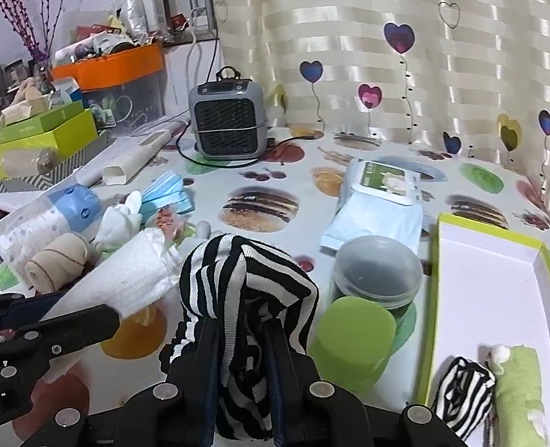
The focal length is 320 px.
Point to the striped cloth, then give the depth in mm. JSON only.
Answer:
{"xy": [246, 285], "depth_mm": 110}

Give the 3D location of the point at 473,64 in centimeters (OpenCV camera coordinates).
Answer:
(38.5, -30.6, 46.5)

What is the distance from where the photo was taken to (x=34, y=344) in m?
0.096

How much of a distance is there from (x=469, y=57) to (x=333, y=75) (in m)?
0.280

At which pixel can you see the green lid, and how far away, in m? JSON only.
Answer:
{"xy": [352, 337], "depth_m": 0.179}

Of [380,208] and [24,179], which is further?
[24,179]

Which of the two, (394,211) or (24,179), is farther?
(24,179)

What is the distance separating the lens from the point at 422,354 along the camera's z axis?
8.91 inches

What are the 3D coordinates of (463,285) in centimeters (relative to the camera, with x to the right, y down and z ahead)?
(19.4, 5.8, 28.1)

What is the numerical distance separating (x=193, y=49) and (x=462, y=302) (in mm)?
769

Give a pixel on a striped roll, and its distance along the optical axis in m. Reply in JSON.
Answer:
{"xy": [461, 394], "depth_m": 0.164}

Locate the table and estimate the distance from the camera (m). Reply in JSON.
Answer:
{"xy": [282, 176], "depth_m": 0.473}

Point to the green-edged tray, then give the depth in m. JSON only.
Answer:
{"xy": [495, 274], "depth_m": 0.289}

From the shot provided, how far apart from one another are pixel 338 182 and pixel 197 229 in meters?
0.215

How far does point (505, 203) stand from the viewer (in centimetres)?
40.8

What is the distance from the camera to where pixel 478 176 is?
1.575ft

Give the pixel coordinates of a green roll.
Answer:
(519, 404)

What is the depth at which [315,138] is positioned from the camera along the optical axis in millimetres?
597

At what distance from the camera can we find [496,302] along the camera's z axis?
0.259 meters

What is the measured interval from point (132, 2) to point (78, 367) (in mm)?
833

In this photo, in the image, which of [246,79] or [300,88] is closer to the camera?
[246,79]

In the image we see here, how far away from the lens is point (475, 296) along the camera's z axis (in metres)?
0.268

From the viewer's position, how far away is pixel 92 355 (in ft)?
0.743
